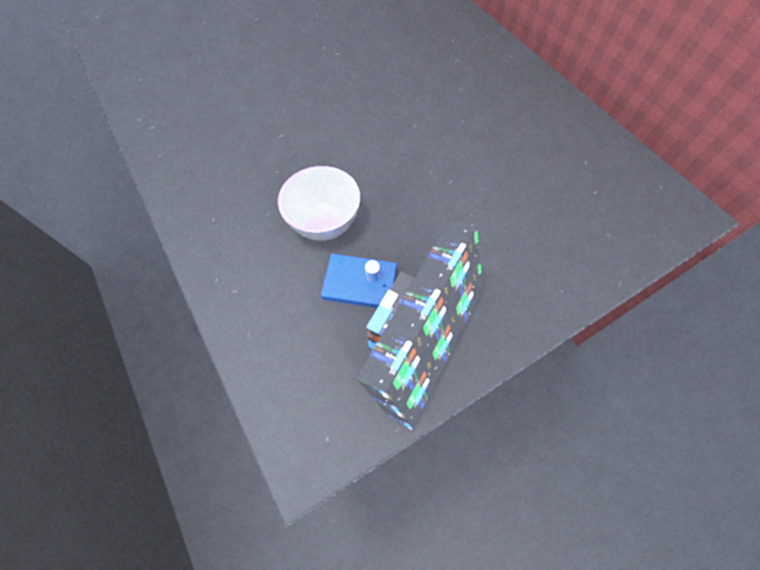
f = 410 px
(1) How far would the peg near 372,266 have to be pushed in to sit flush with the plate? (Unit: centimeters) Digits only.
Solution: 2
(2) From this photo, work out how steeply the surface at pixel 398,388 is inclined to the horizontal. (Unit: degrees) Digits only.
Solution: 73
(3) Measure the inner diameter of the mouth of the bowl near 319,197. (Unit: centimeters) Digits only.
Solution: 9
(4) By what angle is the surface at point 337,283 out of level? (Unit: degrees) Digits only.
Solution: 0
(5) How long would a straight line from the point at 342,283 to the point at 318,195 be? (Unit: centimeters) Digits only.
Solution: 12
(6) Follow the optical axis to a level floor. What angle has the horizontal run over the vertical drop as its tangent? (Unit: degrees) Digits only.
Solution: 26
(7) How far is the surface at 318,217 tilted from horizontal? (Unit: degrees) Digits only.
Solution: 0
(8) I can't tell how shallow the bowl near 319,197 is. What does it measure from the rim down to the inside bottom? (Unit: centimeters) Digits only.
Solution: 4
